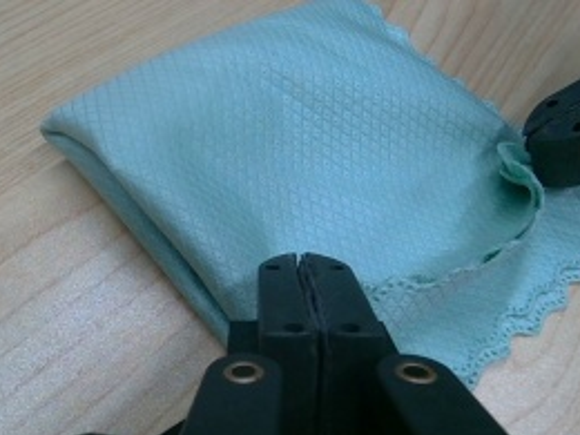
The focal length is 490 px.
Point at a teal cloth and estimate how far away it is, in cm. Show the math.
Pixel: (286, 139)
Opposite edges: (151, 62), (513, 333)
Apparent size = √((513 - 151)² + (333 - 62)²) = 452 px
Physical size ≈ 11.7 cm
Distance = focal length × physical size / apparent size = 490 × 11.7 / 452 = 12.7 cm
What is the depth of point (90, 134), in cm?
10.3
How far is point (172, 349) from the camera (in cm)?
11.4
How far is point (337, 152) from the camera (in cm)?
12.6
